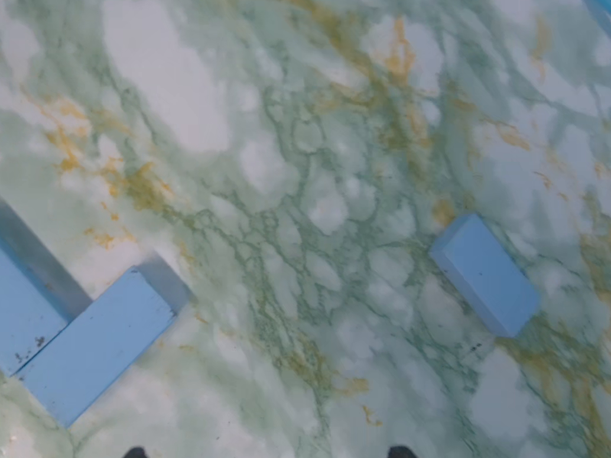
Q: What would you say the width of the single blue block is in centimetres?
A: 3.4 centimeters
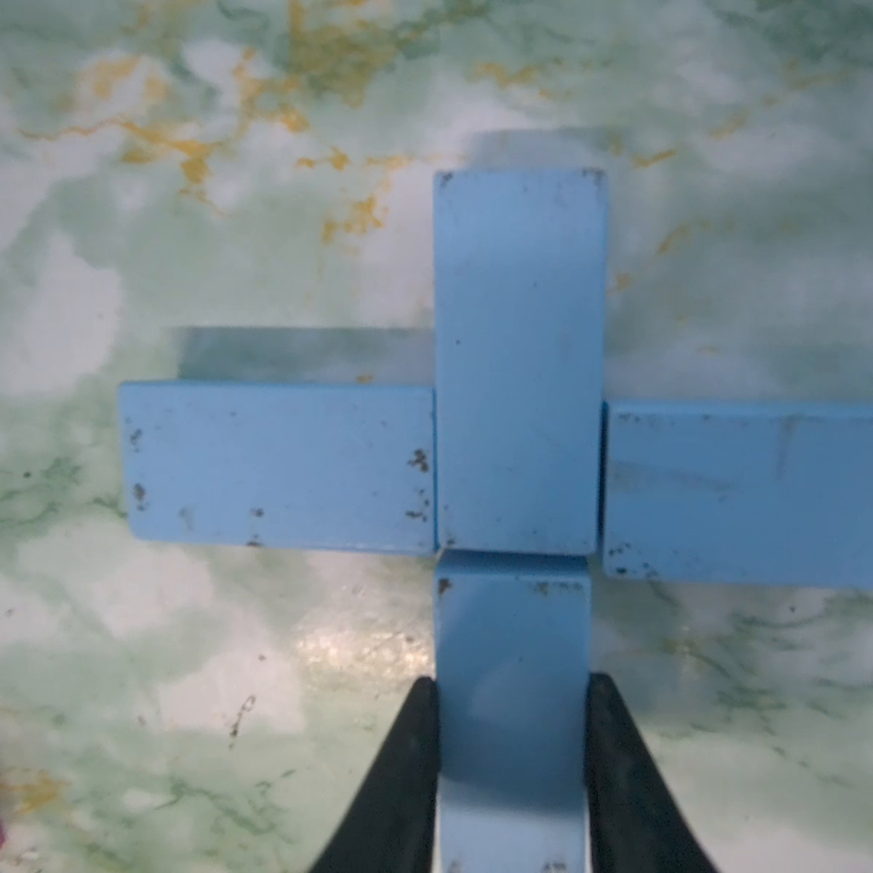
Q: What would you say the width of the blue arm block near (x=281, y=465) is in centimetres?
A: 2.9 centimeters
